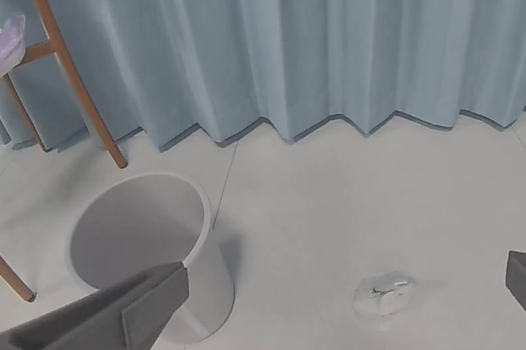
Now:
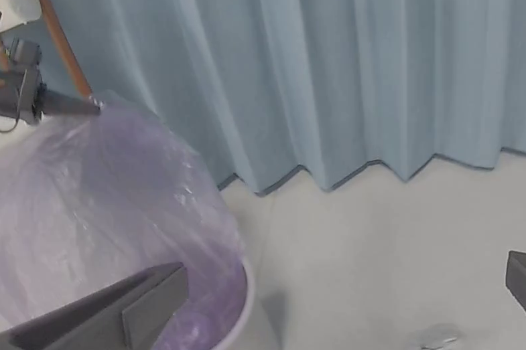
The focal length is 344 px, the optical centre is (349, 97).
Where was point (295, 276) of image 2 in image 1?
[252, 222]
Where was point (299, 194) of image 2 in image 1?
[260, 144]
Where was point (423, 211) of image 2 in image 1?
[381, 166]
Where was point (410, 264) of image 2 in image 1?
[366, 214]
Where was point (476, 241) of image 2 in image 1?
[431, 196]
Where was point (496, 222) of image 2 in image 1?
[452, 180]
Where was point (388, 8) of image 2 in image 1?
out of view
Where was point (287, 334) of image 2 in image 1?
[242, 278]
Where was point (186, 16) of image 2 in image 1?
out of view
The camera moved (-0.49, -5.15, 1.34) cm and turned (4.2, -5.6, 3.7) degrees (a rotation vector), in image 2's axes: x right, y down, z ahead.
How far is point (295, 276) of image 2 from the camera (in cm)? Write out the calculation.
Match in image 1: (252, 222)
Lens distortion: too large to triangulate
Estimated depth ≈ 68.2 cm
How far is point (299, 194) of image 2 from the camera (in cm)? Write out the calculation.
Match in image 1: (260, 144)
Lens distortion: small
With the camera's turn undone = (260, 144) rotated by (-4.2, 5.6, -3.7) degrees = (298, 173)
Parallax in y = 173 − 194 = -21 px
Pixels from centre = 173 − 97 = 76 px
Depth = (focal length × move down − pixels from centre × move ahead) ÷ parallax = (344 × (-5.15) − 76 × 1.34) ÷ (-21) = (-1771.6 − 101.84) ÷ (-21) = -1873.44 ÷ (-21) = 89.2 cm
